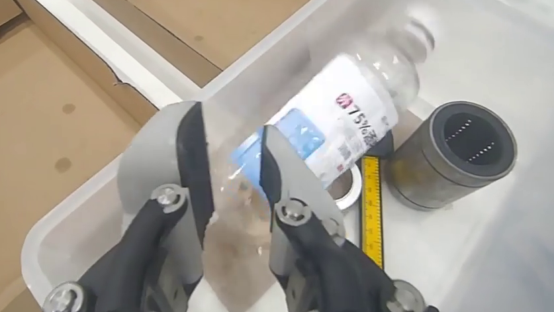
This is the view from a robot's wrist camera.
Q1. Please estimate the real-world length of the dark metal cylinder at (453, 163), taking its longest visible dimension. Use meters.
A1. approximately 0.082 m

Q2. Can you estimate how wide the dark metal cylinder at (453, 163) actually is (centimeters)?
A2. approximately 5.1 cm

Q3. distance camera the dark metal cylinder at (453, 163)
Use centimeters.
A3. approximately 17.1 cm

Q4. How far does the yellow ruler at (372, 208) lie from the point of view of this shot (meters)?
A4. approximately 0.227 m

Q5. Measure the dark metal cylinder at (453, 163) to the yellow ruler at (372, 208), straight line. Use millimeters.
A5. approximately 71 mm

